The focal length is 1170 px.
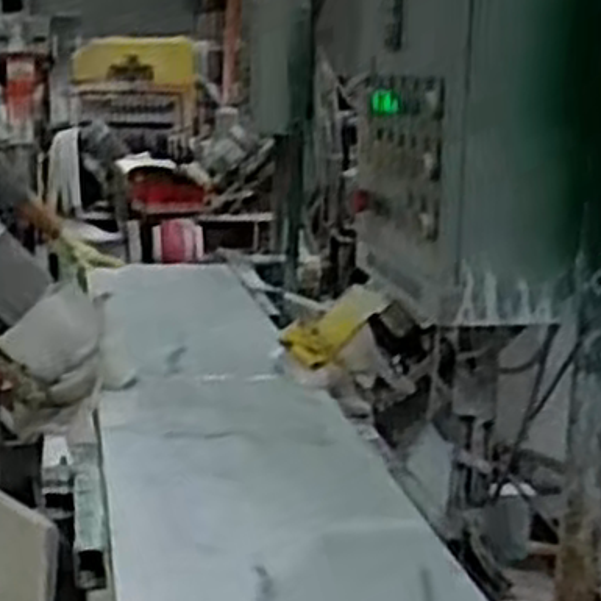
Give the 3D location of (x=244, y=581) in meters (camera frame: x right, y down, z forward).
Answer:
(-0.069, 0.346, 1.415)

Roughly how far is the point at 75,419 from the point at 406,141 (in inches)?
40.69

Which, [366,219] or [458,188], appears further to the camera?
[366,219]

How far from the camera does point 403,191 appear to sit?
1.382 metres

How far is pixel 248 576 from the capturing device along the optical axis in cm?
142.2

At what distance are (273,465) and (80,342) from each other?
1.744ft

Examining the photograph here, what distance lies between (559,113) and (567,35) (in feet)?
0.253

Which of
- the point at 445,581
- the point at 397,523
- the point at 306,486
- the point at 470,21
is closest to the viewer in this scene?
the point at 470,21

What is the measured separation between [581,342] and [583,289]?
6.3 cm

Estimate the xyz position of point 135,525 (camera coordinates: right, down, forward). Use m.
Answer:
(-0.230, 0.312, 1.591)

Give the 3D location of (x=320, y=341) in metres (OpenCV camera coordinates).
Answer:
(0.040, 0.083, 2.365)

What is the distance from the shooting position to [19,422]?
224.6 cm

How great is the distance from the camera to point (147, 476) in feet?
5.807

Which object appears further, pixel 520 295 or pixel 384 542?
pixel 384 542

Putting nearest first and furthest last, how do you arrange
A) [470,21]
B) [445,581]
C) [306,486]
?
1. [470,21]
2. [445,581]
3. [306,486]

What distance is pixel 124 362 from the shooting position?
7.285 ft

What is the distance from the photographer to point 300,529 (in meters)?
1.591

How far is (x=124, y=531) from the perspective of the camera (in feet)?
5.181

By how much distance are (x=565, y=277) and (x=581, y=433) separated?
0.190m

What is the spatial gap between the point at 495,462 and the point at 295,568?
413 millimetres

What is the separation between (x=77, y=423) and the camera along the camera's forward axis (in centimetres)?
209.0

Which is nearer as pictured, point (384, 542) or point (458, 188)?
point (458, 188)

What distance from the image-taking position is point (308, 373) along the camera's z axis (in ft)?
7.679
